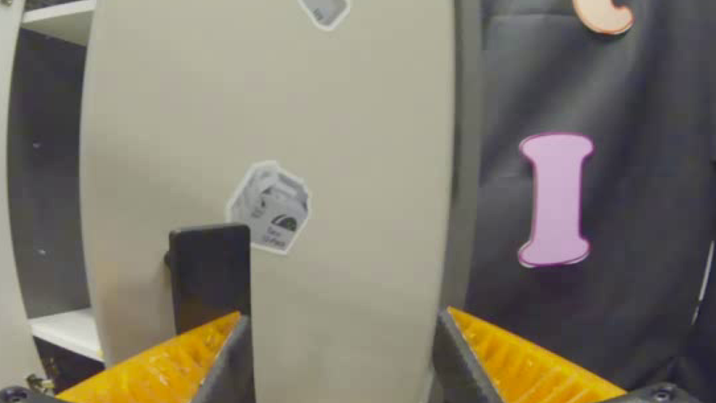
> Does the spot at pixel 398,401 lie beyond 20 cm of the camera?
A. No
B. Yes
B.
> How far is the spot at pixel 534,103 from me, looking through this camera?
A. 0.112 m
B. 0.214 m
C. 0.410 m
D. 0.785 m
D.
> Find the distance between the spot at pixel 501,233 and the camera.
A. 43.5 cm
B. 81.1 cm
B.
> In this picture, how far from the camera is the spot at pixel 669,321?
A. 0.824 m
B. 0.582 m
A.
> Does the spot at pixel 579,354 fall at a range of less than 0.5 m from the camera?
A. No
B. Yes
A.
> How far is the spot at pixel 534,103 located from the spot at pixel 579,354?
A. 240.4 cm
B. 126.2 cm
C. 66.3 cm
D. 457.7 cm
C.
